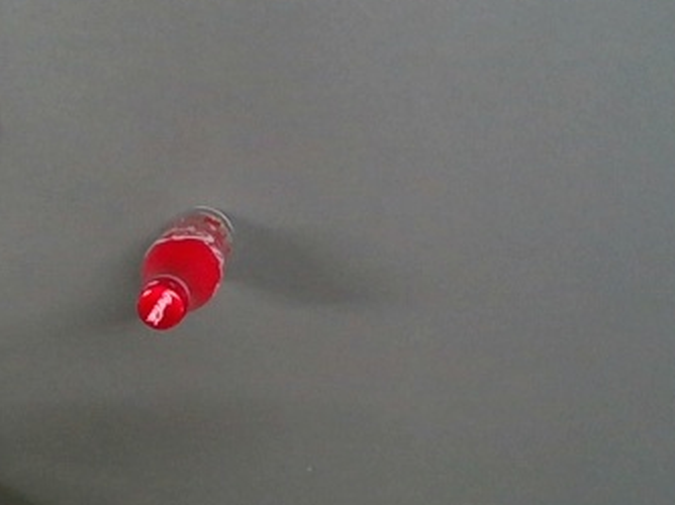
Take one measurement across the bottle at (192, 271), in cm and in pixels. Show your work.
Physical span ≈ 5.1 cm
Edge pixels: (146, 257), (220, 280)
Span in the image = √((220 − 146)² + (280 − 257)²) = 77 px
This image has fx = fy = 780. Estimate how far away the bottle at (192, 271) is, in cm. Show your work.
Depth = focal length × physical span / span in the image = 780 × 5.1 / 77 = 51.7 cm
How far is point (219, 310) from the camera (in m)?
0.625
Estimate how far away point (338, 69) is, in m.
0.578
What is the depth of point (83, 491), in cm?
66.5
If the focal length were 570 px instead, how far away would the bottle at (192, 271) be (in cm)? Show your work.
Depth = focal length × physical span / span in the image = 570 × 5.1 / 77 = 37.8 cm
